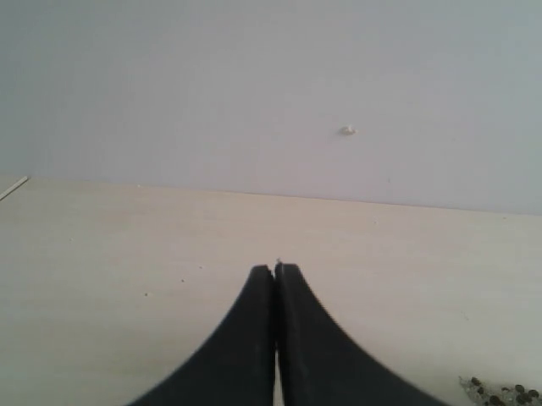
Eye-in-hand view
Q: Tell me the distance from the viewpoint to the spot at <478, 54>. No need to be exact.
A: 61 cm
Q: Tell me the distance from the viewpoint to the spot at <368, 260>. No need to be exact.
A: 55 cm
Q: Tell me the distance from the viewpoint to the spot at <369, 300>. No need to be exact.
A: 47 cm
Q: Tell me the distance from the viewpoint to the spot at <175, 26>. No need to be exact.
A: 60 cm
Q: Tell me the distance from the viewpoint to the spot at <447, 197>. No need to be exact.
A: 72 cm
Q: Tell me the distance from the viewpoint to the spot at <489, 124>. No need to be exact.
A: 66 cm
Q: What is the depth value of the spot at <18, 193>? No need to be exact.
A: 66 cm
